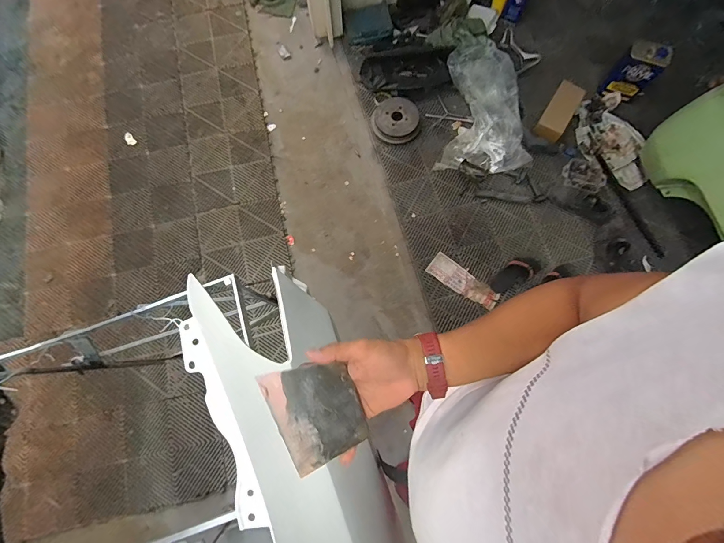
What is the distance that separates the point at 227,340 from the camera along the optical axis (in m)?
0.530

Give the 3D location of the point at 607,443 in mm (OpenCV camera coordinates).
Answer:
(161, 113, 225)

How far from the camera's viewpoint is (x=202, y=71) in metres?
1.813

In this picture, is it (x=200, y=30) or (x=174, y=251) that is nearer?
(x=174, y=251)

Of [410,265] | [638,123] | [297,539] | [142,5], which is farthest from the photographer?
[142,5]

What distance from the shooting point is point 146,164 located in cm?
171.3

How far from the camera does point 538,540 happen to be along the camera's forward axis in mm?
247

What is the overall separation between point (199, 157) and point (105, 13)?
1.074m

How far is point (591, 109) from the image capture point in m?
1.697

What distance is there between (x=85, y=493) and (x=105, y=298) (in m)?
0.786

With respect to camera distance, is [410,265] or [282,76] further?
[282,76]

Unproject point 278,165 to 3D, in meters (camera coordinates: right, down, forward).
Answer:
(-0.416, -0.528, 1.707)

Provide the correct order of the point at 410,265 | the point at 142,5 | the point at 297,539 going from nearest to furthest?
the point at 297,539 < the point at 410,265 < the point at 142,5

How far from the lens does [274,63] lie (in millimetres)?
1826

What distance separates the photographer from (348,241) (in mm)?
1604

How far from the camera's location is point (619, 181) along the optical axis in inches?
64.29

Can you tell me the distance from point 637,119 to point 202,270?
2259mm

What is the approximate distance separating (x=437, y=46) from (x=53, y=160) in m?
1.995

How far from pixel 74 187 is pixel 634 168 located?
270.7cm

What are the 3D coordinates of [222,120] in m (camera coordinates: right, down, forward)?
(-0.716, -0.775, 1.761)

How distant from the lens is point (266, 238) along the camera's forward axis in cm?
161.9

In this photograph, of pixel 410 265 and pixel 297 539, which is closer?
pixel 297 539
